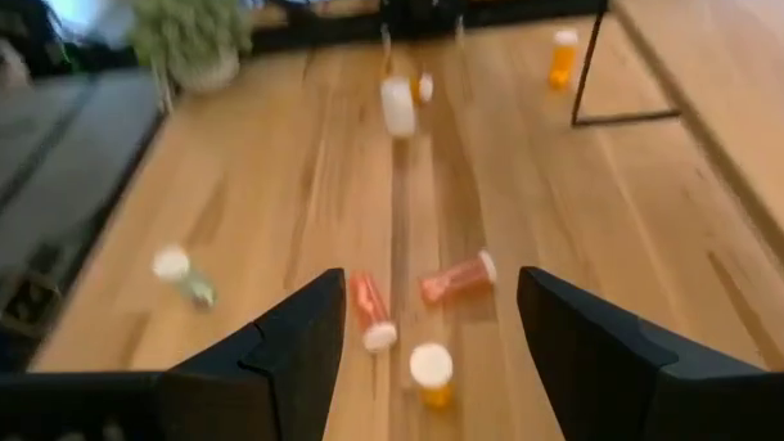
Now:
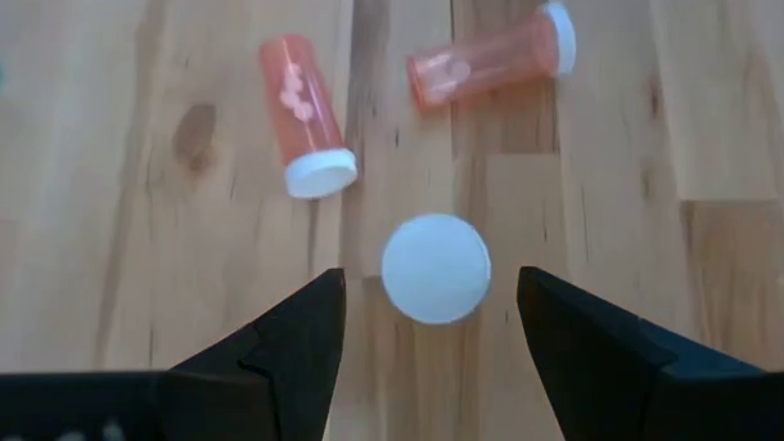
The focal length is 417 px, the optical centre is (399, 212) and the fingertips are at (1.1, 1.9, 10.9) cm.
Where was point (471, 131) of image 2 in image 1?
[452, 313]
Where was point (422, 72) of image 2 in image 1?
[425, 285]
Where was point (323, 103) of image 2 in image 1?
[378, 301]
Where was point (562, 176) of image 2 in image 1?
[500, 333]
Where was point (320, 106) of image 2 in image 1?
[377, 302]
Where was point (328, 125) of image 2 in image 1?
[381, 311]
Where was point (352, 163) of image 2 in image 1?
[394, 331]
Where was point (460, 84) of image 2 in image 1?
[445, 290]
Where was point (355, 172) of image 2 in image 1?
[395, 337]
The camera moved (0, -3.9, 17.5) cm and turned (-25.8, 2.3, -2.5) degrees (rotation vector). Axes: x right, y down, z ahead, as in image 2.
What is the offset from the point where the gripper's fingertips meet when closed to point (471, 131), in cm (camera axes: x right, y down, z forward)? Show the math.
Match in image 1: (452, 313)
Lens distortion: small
Without the rotation = (452, 313) rotated by (25.8, -2.3, 2.5) degrees = (434, 124)
Disparity in x = 434 − 471 = -37 px
Pixels from centre = 434 − 399 = 35 px
Depth = (focal length × move right − pixels from centre × move ahead) / disparity = (417 × 0 − 35 × 17.5) / (-37) = (0 − 612.5) / (-37) = -612.5 / (-37) = 16.6 cm
Right of the camera = (x − centre x) × depth / focal length = (471 − 399) × 16.6 / 417 = 2.9 cm
Down from the camera = (y − centre y) × depth / focal length = (131 − 212) × 16.6 / 417 = -3.2 cm
From the fingertips = (right, down, depth) − fingertips = (2.9, -3.2, 16.6) − (1.1, 1.9, 10.9) = (1.8, -5.1, 5.7) cm
Between the fingers? no
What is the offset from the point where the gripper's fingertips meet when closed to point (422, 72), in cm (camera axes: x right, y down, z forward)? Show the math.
Match in image 1: (425, 285)
Lens distortion: small, but there's too little parallax to triangulate reliably
Depth ≈ 16.5 cm
Right of the camera = (x − centre x) × depth / focal length = (422 − 399) × 16.5 / 417 = 0.9 cm
Down from the camera = (y − centre y) × depth / focal length = (72 − 212) × 16.5 / 417 = -5.5 cm
From the fingertips = (right, down, depth) − fingertips = (0.9, -5.5, 16.5) − (1.1, 1.9, 10.9) = (-0.2, -7.4, 5.6) cm
Between the fingers? no
